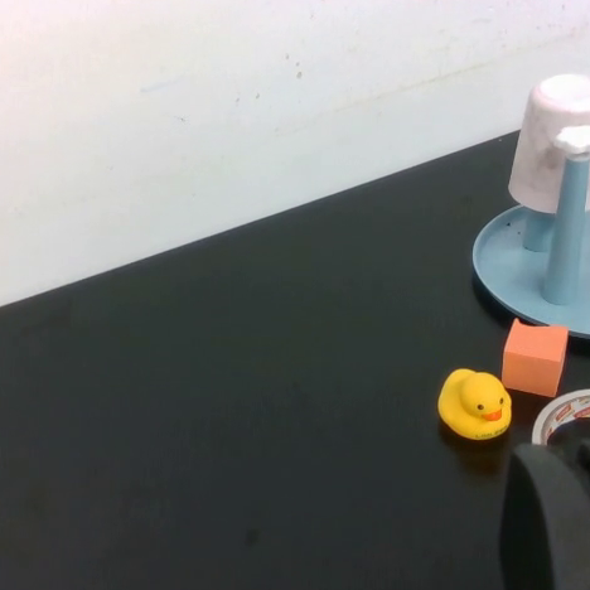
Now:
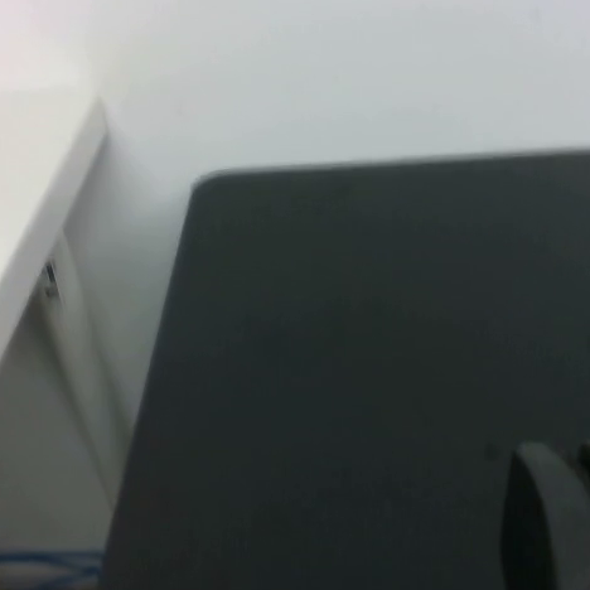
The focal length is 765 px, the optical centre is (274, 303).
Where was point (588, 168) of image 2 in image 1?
[267, 231]
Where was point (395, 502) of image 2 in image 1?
out of view
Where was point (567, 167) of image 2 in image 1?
[250, 234]
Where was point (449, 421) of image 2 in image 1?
[213, 517]
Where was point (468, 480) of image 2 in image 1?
[241, 568]
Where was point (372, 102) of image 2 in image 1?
[63, 225]
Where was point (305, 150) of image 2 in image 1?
[12, 283]
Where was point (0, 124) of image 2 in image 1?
out of view
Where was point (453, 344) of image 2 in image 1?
[198, 440]
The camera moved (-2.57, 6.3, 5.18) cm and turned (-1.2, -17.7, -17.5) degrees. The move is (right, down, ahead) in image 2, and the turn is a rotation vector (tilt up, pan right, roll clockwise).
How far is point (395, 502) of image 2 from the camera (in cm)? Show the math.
In image 1: out of view, so can't triangulate
Depth by eye: about 38.6 cm
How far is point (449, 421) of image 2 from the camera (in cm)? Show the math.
In image 1: (213, 517)
Lens distortion: small
With the camera's turn undone = (213, 517) rotated by (1.2, 17.7, 17.5) degrees = (388, 510)
Parallax in y = 510 - 421 = 89 px
Pixels from centre = 510 - 303 = 207 px
Depth = (focal length * move down - pixels from centre * move ahead) / parallax = (765 * 6.3 - 207 * 5.18) / 89 = (4819.5 - 1072.26) / 89 = 3747.24 / 89 = 42.1 cm
